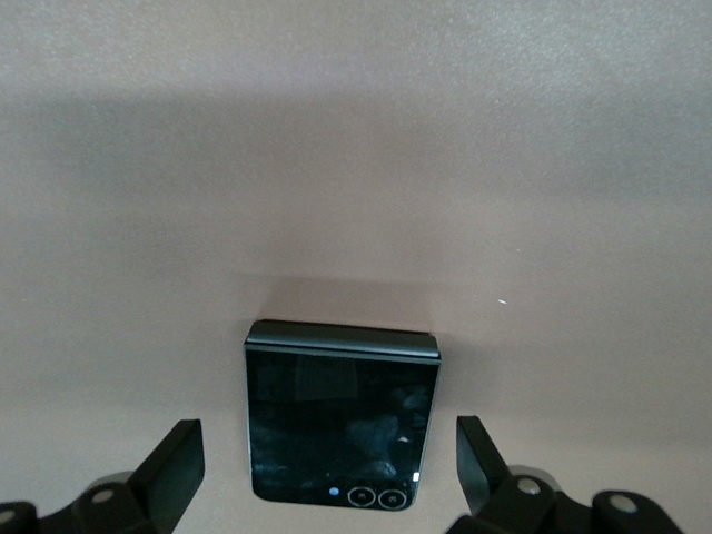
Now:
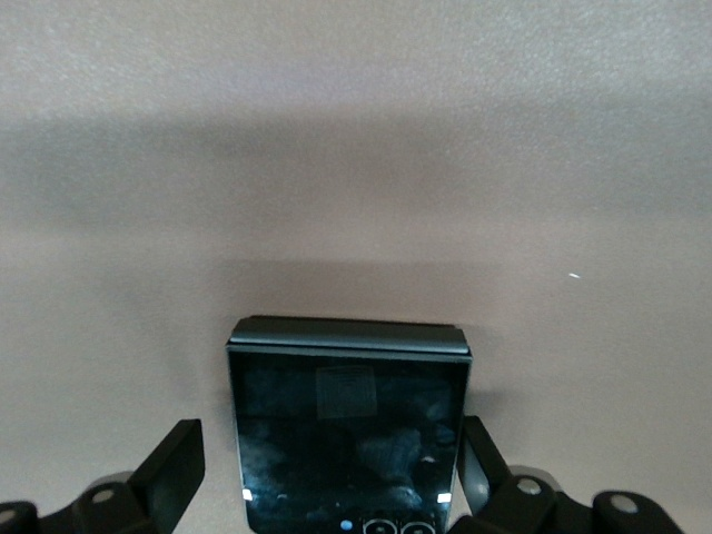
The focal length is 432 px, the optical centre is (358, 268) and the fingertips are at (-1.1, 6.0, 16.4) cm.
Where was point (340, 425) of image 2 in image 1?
[333, 410]
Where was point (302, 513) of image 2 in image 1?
[298, 481]
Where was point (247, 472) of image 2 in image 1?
[254, 446]
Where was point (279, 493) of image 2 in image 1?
[280, 465]
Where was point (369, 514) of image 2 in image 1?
[353, 483]
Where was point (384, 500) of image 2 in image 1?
[366, 471]
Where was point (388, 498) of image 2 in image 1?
[369, 470]
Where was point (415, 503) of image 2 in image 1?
[391, 474]
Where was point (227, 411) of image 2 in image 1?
[241, 393]
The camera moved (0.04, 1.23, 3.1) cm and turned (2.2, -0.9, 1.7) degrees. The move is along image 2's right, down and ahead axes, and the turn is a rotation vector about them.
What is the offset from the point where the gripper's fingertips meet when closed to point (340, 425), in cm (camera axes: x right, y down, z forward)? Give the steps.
Same point in image 1: (333, 410)
Lens distortion: small
With the camera's turn undone = (333, 410) rotated by (-2.2, 0.9, -1.7) degrees = (344, 429)
Shift in x = 344 − 340 = 4 px, too small to triangulate
Depth ≈ 13.6 cm
Right of the camera = (x − centre x) × depth ÷ focal length = (340 − 358) × 13.6 ÷ 432 = -0.6 cm
Down from the camera = (y − centre y) × depth ÷ focal length = (425 − 268) × 13.6 ÷ 432 = 4.9 cm
From the fingertips = (right, down, depth) − fingertips = (-0.6, 4.9, 13.6) − (-1.1, 6.0, 16.4) = (0.5, -1.1, -2.8) cm
Is that point where the fingertips would close? maybe
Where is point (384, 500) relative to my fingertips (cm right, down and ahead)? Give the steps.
Same point in image 1: (366, 471)
Lens distortion: small
With the camera's turn undone = (366, 471) rotated by (-2.2, 0.9, -1.7) degrees = (379, 491)
Shift in y = 491 − 500 = -9 px, too small to triangulate
Depth ≈ 14.5 cm
Right of the camera = (x − centre x) × depth ÷ focal length = (384 − 358) × 14.5 ÷ 432 = 0.9 cm
Down from the camera = (y − centre y) × depth ÷ focal length = (500 − 268) × 14.5 ÷ 432 = 7.8 cm
From the fingertips = (right, down, depth) − fingertips = (0.9, 7.8, 14.5) − (-1.1, 6.0, 16.4) = (2.0, 1.8, -1.9) cm
Is that point where the fingertips would close? maybe
